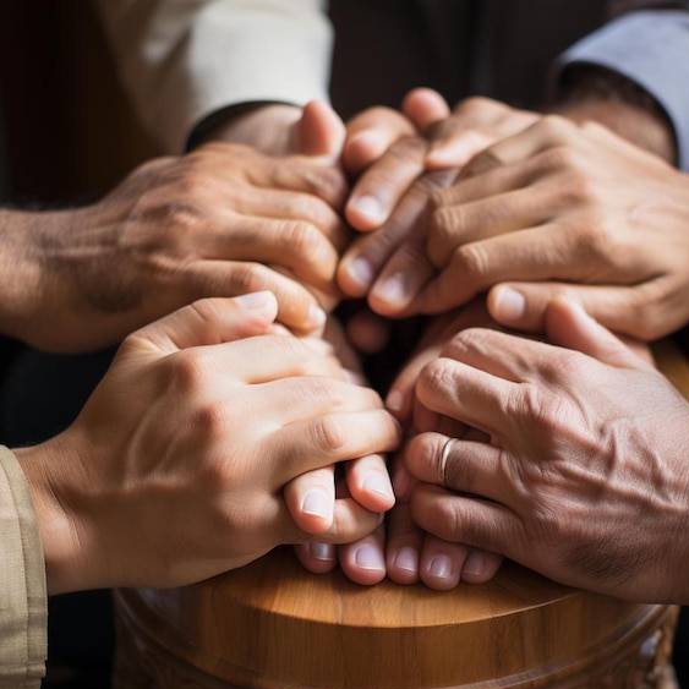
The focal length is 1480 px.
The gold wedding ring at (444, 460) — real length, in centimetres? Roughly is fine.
2 centimetres
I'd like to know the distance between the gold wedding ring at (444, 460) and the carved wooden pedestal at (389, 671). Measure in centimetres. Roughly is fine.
9 centimetres
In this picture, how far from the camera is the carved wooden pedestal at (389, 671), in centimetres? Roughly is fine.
61 centimetres
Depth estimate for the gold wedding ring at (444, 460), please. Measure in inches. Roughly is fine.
25 inches
